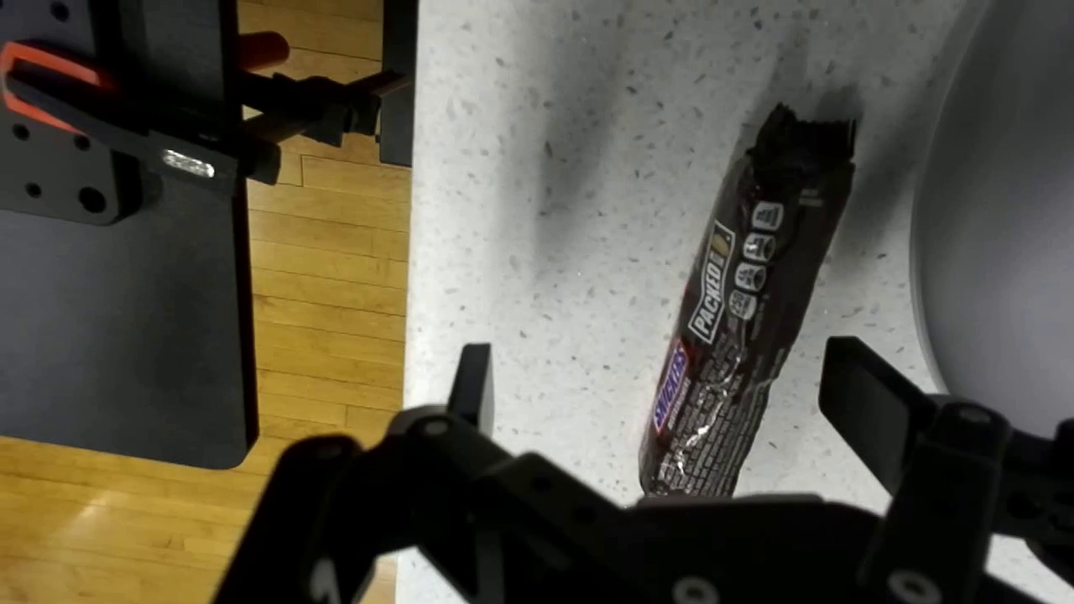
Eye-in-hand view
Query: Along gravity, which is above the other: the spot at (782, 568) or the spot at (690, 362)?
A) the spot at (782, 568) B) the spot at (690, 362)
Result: A
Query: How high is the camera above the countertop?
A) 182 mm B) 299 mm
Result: A
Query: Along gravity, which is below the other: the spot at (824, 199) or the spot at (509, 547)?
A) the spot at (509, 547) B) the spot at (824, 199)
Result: B
